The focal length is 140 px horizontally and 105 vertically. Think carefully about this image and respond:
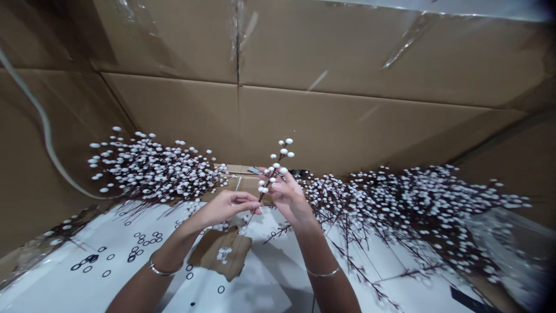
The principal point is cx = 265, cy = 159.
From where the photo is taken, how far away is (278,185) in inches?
8.90

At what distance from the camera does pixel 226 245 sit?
1.170 feet

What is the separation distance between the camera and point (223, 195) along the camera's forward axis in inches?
9.83

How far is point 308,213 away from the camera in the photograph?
236 millimetres

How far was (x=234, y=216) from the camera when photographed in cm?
43.9

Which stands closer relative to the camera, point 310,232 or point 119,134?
point 310,232

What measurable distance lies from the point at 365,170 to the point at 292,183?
0.454m

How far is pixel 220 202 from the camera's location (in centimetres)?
24.0

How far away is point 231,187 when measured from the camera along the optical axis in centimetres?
54.9

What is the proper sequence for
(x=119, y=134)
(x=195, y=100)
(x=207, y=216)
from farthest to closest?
(x=119, y=134)
(x=195, y=100)
(x=207, y=216)

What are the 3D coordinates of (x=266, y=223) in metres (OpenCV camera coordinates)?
(0.002, 0.269, 0.434)

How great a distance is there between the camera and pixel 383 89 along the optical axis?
0.337 meters

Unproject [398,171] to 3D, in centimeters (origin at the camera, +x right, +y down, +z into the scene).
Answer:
(55.1, 6.4, 56.8)

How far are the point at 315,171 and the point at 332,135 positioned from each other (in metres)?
0.213

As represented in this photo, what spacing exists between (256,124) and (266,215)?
1.285 feet

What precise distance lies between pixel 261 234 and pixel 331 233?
22.0 centimetres

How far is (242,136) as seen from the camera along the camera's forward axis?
45.5 centimetres

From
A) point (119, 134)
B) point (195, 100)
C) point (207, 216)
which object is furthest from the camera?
point (119, 134)

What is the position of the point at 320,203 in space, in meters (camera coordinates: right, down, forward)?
(0.191, 0.205, 0.475)

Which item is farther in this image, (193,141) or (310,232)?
(193,141)

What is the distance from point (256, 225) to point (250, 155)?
0.304 metres

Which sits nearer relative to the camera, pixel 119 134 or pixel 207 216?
pixel 207 216

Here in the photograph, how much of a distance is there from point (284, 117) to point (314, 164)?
0.279 metres
